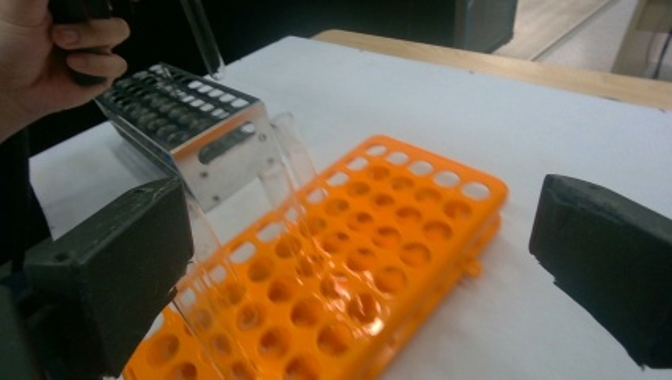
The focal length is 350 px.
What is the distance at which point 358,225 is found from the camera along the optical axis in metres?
0.232

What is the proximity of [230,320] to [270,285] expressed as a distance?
29 millimetres

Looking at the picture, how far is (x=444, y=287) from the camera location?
0.214 m

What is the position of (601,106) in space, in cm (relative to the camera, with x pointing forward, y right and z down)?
(35.5, 27.6, -8.6)

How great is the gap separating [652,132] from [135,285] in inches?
16.46

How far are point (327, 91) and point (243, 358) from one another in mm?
388

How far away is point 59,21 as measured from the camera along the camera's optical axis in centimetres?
27.4

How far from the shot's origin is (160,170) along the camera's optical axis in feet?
1.331

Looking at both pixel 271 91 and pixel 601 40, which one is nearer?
pixel 271 91

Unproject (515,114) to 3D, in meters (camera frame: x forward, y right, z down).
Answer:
(0.370, 0.195, -0.081)

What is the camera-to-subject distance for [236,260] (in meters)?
0.241

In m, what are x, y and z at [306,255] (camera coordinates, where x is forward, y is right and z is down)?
(0.217, -0.018, 0.042)

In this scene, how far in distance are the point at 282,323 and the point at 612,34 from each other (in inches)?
103.33

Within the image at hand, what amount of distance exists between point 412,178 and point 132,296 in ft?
0.692

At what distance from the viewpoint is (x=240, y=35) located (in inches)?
37.11

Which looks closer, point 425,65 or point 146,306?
point 146,306

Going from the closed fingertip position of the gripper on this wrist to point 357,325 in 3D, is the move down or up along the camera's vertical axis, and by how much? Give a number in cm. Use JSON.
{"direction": "down", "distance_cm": 6.4}

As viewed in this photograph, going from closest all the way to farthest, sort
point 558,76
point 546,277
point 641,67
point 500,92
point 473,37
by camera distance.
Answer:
point 546,277 → point 500,92 → point 558,76 → point 641,67 → point 473,37

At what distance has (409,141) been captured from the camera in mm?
367

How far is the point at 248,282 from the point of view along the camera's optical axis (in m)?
0.209

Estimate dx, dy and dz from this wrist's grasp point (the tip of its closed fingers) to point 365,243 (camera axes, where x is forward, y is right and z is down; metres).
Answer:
(0.103, 0.010, 0.027)

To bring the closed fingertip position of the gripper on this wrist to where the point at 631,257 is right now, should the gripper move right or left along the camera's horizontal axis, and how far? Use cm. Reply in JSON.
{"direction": "right", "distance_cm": 4.5}

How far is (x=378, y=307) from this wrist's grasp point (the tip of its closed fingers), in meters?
0.094

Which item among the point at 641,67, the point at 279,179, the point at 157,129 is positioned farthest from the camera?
the point at 641,67

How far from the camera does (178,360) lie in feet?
0.588

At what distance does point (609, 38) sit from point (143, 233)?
262.0 cm

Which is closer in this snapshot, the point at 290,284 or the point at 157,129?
the point at 290,284
